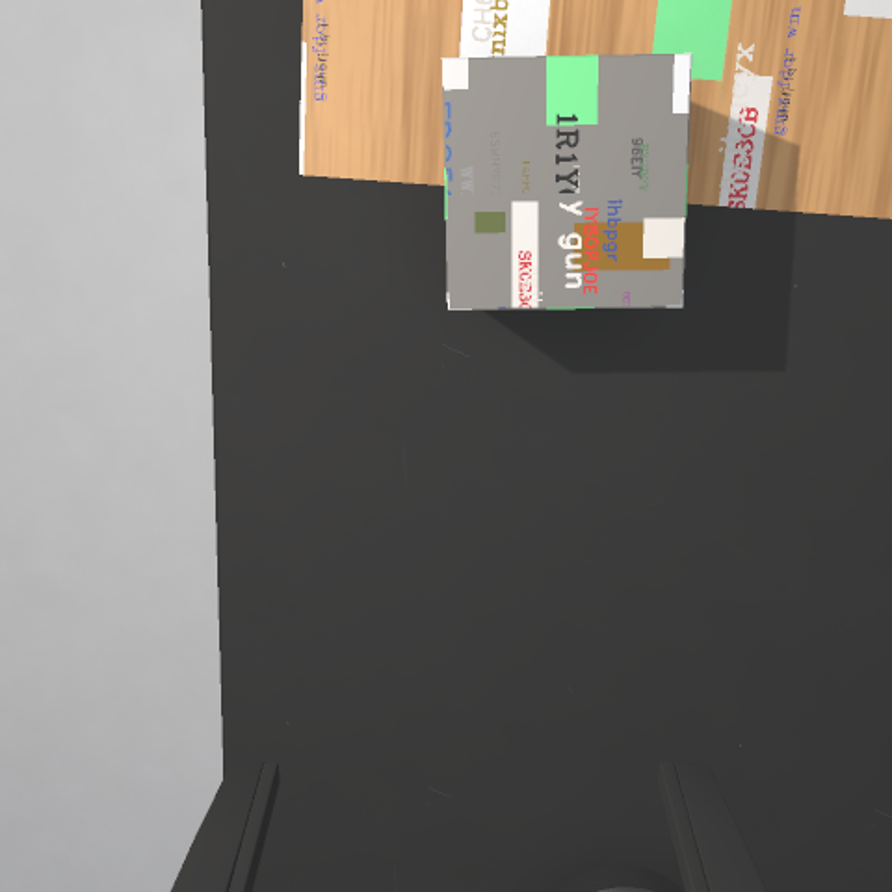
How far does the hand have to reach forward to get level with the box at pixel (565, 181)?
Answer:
24.3 centimetres
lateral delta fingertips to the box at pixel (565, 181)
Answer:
Right by 3.6 centimetres
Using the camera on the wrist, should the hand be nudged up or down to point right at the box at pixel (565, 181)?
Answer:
Up
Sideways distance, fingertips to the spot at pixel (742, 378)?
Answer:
Right by 13.2 centimetres
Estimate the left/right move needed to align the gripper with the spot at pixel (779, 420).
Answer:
Right by 15.2 centimetres
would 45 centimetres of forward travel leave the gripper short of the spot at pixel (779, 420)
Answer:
No
